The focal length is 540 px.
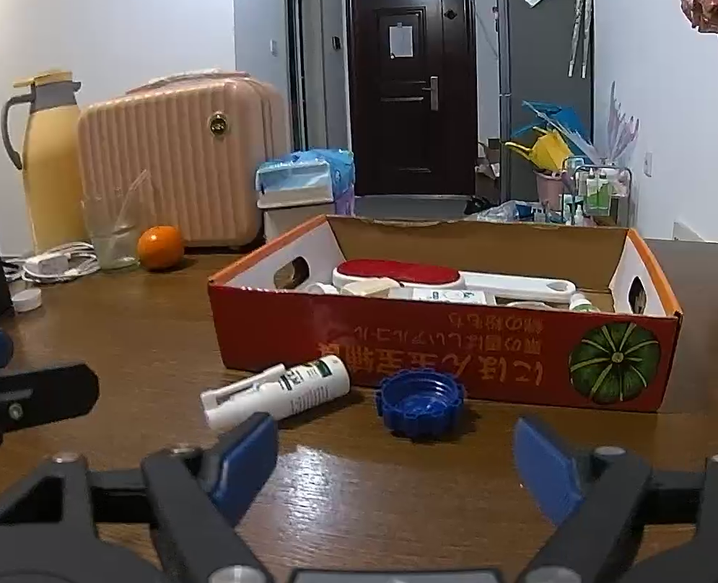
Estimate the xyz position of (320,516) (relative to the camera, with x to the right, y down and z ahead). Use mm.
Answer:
(-21, 113, 254)

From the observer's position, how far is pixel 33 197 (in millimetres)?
762

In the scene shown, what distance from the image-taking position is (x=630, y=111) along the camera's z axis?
6.464 ft

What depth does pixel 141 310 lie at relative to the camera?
1.783ft

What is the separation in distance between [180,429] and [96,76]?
3322 mm

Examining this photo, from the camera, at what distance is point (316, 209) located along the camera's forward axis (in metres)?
0.68

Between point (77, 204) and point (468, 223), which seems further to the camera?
point (77, 204)

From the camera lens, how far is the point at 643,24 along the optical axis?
5.465ft

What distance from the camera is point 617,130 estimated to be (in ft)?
7.18

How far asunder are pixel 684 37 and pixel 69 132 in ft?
5.31

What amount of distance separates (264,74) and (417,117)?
77.72 inches

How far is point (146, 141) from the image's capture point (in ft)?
2.25

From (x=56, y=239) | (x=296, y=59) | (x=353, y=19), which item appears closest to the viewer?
(x=56, y=239)

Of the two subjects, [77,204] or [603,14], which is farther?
[603,14]

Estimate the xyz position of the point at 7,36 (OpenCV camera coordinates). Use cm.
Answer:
(-258.8, -183.5, 295.3)

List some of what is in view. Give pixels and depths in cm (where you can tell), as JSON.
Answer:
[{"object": "red-topped brush", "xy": [396, 275]}, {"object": "cap", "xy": [421, 401], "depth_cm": 32.5}, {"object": "cardboard box", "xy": [445, 358], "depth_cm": 34.1}]

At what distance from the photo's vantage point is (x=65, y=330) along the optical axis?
0.51 metres

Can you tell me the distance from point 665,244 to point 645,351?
461 mm
